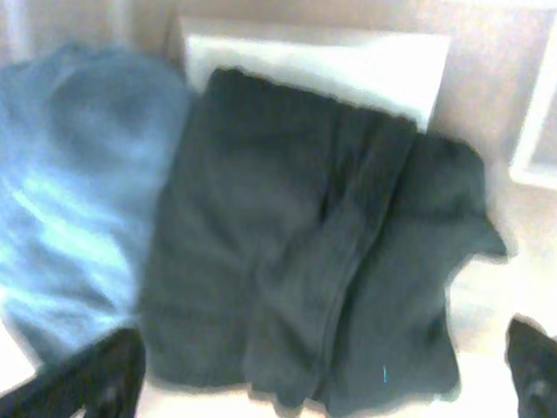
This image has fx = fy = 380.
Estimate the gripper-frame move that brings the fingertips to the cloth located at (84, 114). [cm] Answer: 10.0 cm left, then 4.0 cm up, then 9.6 cm forward
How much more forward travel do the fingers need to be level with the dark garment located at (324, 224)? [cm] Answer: 7.1 cm
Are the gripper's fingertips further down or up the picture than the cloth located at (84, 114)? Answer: down
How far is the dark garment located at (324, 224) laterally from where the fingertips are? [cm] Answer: 0.6 cm right
